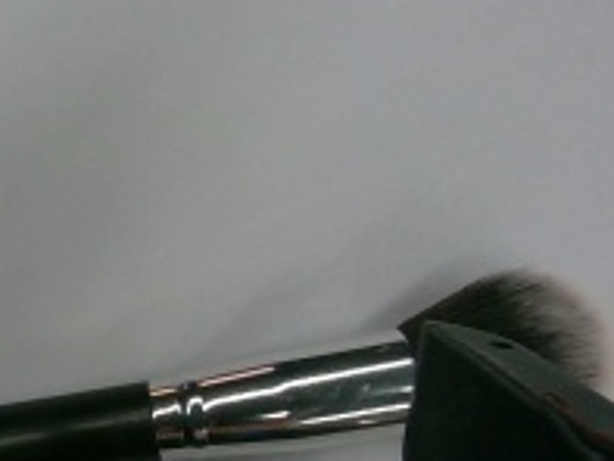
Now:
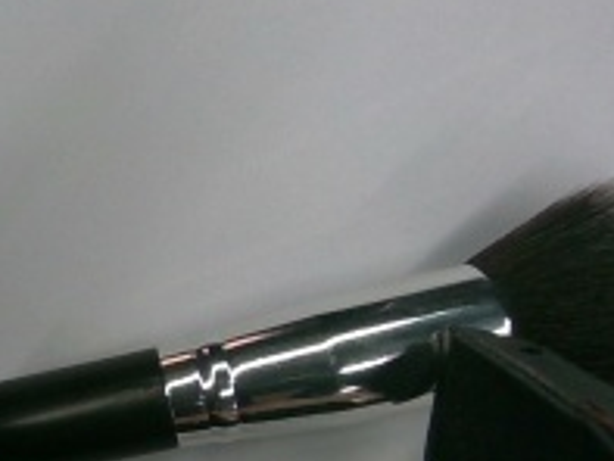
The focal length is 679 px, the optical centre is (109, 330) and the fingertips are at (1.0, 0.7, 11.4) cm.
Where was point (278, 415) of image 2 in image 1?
[243, 440]
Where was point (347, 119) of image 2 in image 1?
[311, 201]
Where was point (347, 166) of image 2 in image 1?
[310, 240]
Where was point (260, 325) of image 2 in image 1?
[231, 368]
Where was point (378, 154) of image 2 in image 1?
[335, 231]
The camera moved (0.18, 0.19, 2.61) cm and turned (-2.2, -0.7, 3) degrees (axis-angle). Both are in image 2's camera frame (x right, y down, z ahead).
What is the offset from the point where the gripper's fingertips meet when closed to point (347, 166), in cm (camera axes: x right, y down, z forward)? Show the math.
In image 1: (310, 240)
Lens distortion: small
Without the rotation = (310, 240) rotated by (2.2, 0.7, -3) degrees = (315, 202)
Shift in y = 202 − 166 = 36 px
Pixels from centre = 202 − 330 = -128 px
Depth = (focal length × move down − pixels from centre × move ahead) ÷ shift = (679 × 0.19 − (-128) × 2.61) ÷ 36 = (129.01 − (-334.08)) ÷ 36 = 463.09 ÷ 36 = 12.9 cm
Right of the camera = (x − centre x) × depth ÷ focal length = (347 − 109) × 12.9 ÷ 679 = 4.5 cm
Down from the camera = (y − centre y) × depth ÷ focal length = (166 − 330) × 12.9 ÷ 679 = -3.1 cm
Offset = (right, down, depth) − fingertips = (4.5, -3.1, 12.9) − (1.0, 0.7, 11.4) = (3.5, -3.8, 1.5) cm
Is that point where the fingertips would close? no
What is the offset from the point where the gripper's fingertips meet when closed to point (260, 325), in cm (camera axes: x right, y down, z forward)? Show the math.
In image 1: (231, 368)
Lens distortion: small
Without the rotation = (231, 368) rotated by (2.2, 0.7, -3) degrees = (241, 335)
Shift in x = 241 − 260 = -19 px
Pixels from centre = 241 − 109 = 132 px
Depth = (focal length × move right − pixels from centre × move ahead) ÷ shift = (679 × 0.18 − 132 × 2.61) ÷ (-19) = (122.22 − 344.52) ÷ (-19) = -222.3 ÷ (-19) = 11.7 cm
Right of the camera = (x − centre x) × depth ÷ focal length = (260 − 109) × 11.7 ÷ 679 = 2.6 cm
Down from the camera = (y − centre y) × depth ÷ focal length = (325 − 330) × 11.7 ÷ 679 = -0.1 cm
Offset = (right, down, depth) − fingertips = (2.6, -0.1, 11.7) − (1.0, 0.7, 11.4) = (1.6, -0.8, 0.3) cm
Is that point where the fingertips would close? maybe
